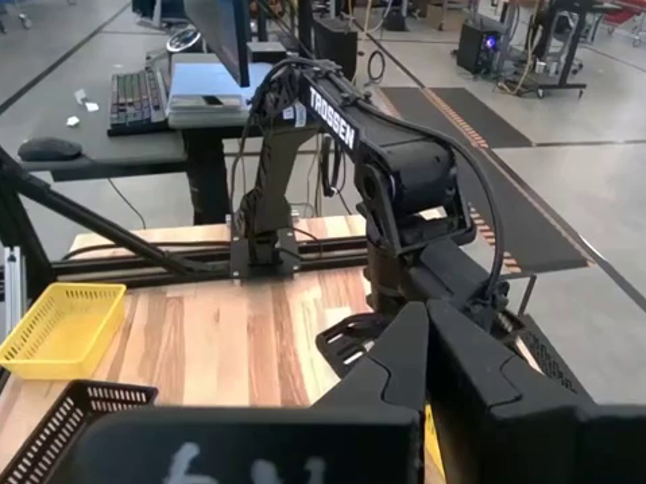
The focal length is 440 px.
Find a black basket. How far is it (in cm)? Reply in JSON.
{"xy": [91, 398], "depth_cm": 56.4}
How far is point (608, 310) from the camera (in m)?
2.082
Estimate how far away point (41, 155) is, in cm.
98.1
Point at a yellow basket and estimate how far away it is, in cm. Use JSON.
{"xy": [51, 349], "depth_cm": 63.6}
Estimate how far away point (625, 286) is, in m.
2.235
